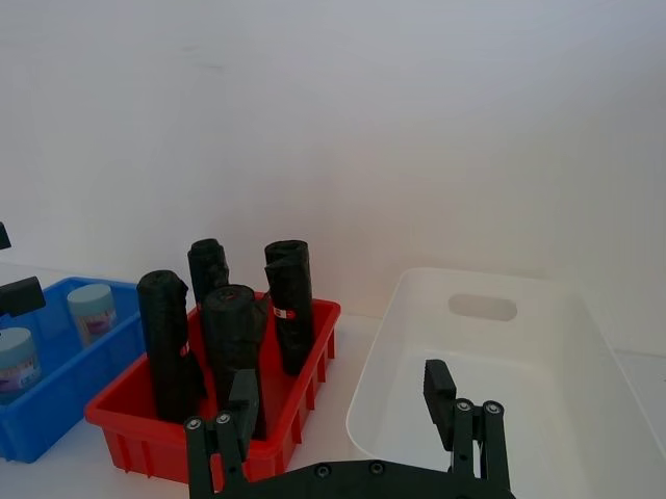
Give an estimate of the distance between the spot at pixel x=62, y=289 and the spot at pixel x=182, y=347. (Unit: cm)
30.0 cm
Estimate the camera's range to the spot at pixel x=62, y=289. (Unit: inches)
22.5 in
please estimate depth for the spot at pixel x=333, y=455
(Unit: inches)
15.4 in
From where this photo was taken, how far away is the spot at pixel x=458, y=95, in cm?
47.8 cm
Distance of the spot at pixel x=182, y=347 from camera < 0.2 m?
No
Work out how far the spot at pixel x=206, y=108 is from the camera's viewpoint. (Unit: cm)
57.4 cm
